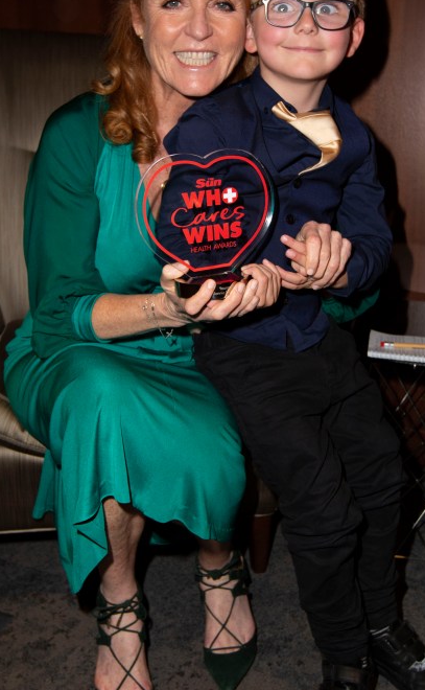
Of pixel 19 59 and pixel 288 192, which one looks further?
pixel 19 59

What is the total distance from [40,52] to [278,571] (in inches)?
55.4

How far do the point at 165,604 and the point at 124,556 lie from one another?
1.28 ft

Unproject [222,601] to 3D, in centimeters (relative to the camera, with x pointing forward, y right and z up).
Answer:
(156, 2, -50)

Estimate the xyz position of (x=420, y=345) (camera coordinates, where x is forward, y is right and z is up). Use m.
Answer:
(1.64, 0.44, 0.00)

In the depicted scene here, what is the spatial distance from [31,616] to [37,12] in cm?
166

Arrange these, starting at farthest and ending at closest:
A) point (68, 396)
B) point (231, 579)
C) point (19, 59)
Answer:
point (19, 59) → point (231, 579) → point (68, 396)

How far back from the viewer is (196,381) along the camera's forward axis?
1469mm

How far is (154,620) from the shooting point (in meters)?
1.71

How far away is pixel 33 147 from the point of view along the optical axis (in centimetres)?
197

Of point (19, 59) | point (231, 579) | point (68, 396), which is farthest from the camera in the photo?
point (19, 59)

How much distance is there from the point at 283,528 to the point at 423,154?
1169 mm

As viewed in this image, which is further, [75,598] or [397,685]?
[75,598]

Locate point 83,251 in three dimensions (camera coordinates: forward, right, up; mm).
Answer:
(1450, -241, 175)

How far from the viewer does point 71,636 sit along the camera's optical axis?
165 centimetres

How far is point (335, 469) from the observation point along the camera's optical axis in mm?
1335

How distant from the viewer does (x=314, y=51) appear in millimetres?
1306

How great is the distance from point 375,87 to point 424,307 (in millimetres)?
611

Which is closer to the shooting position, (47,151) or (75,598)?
(47,151)

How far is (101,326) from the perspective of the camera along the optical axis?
4.60 ft

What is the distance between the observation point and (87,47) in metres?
1.96

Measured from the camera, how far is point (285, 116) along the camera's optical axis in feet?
4.35

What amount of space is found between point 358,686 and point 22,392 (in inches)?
31.4
